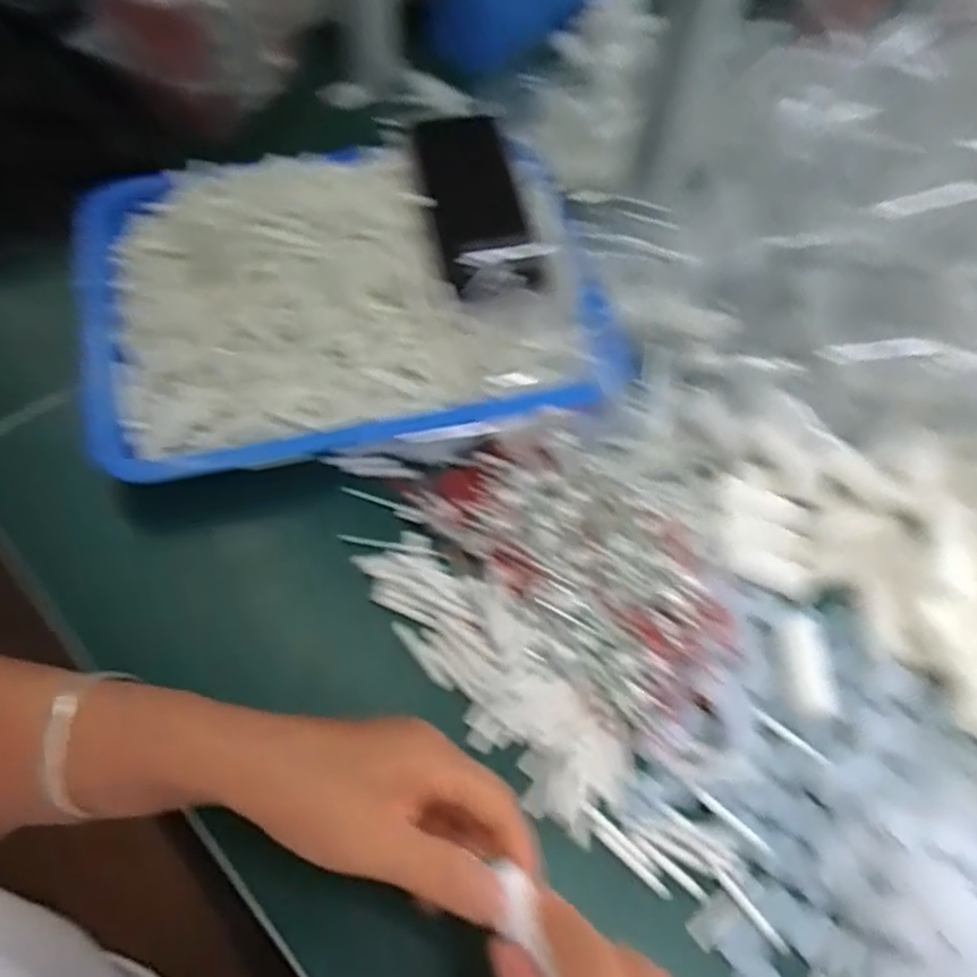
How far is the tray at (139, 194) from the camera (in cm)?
49.8
